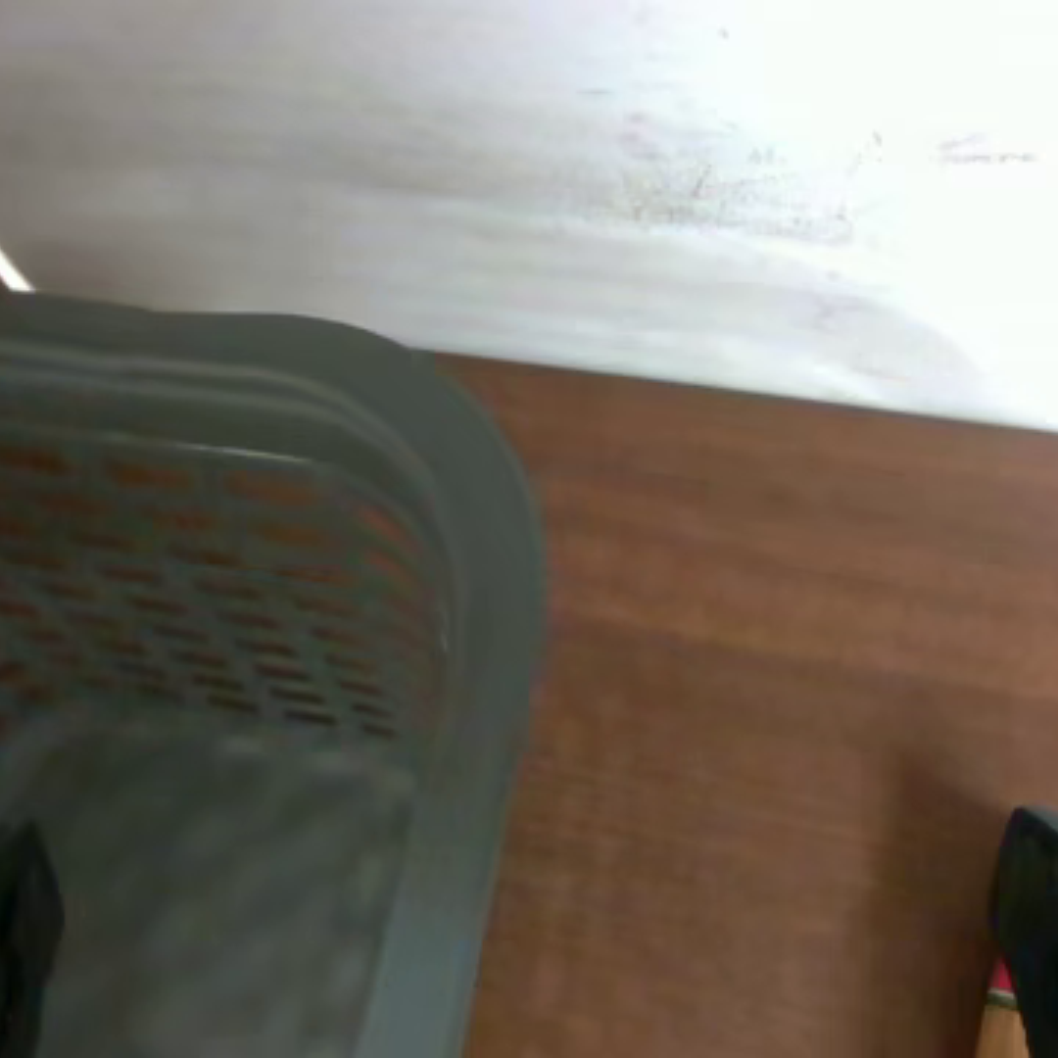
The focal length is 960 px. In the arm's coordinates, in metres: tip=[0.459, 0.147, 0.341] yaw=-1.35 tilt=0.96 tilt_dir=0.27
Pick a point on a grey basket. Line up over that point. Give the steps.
Grey basket: at (69, 562)
Going straight down, the gripper lands at: (592, 1009)
Offset right in the image: about -0.168 m
Offset up in the image: about 0.127 m
Image right, in the arm's axes = (cos(yaw), sin(yaw)) = (cos(-1.35), sin(-1.35)) = (0.219, -0.976)
Image up, in the arm's axes = (-sin(yaw), cos(yaw)) = (0.976, 0.219)
Move = offset right * image right + offset up * image up = -0.168 * (0.219, -0.976) + 0.127 * (0.976, 0.219) = (0.087, 0.192) m
Goal = tip + move = (0.459, 0.147) + (0.087, 0.192) = (0.546, 0.339) m
Length of the move = sqrt(0.087^2 + 0.192^2) = 0.211 m
Lined up to begin with (within 0.02 m)? 0.211 >= 0.02, so no
